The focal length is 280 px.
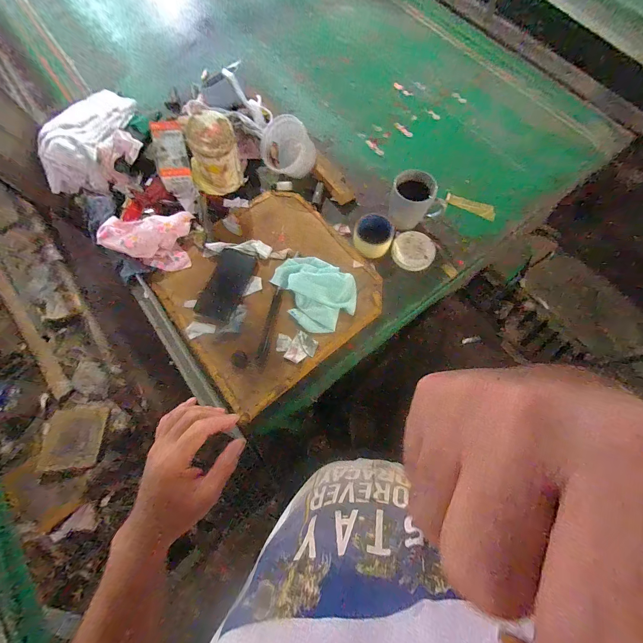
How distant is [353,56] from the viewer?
88.1cm

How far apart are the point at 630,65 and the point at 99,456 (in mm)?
2413

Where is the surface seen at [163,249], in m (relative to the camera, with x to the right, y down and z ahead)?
(-0.344, -0.157, 0.607)

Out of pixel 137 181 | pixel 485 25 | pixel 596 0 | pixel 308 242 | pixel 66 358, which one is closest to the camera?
pixel 308 242

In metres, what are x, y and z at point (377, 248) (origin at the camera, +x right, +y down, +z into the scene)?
(0.126, -0.166, 0.633)

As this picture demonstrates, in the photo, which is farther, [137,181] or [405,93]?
[405,93]

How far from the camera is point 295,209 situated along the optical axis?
661 mm

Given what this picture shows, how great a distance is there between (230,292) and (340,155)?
468 millimetres

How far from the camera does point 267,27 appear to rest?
941 millimetres

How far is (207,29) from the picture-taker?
91.6 cm

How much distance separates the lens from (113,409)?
141.2 centimetres

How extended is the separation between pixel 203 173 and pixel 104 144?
10.39 inches

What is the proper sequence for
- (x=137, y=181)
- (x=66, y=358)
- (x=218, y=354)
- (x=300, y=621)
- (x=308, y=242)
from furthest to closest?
1. (x=66, y=358)
2. (x=137, y=181)
3. (x=308, y=242)
4. (x=218, y=354)
5. (x=300, y=621)

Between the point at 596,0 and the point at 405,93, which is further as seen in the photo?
the point at 596,0

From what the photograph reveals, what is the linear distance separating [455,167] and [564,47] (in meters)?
0.592

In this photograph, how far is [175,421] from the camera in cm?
33.2

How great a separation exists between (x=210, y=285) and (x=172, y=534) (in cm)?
43.4

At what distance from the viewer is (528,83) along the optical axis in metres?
0.848

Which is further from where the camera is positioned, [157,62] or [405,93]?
[157,62]

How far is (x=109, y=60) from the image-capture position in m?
0.944

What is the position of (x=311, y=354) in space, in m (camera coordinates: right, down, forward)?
(-0.019, 0.065, 0.549)

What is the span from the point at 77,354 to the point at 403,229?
178.8 cm

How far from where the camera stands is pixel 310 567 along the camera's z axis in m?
0.278
